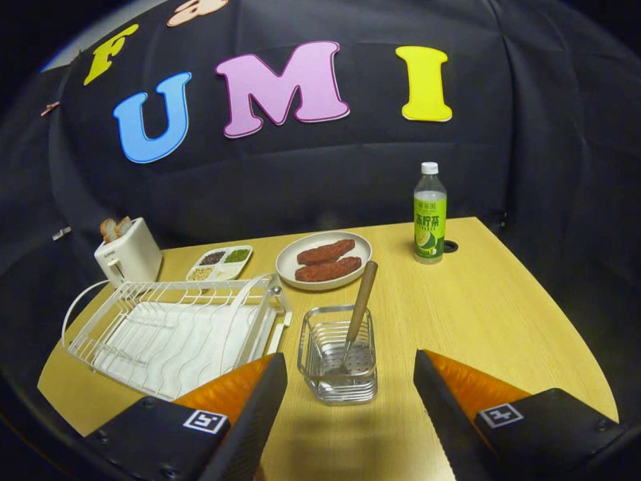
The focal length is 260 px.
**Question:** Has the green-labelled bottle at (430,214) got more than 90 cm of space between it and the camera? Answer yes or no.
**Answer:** No.

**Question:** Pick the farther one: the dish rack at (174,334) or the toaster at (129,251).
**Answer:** The toaster.

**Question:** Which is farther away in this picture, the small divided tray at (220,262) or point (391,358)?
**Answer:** The small divided tray at (220,262).

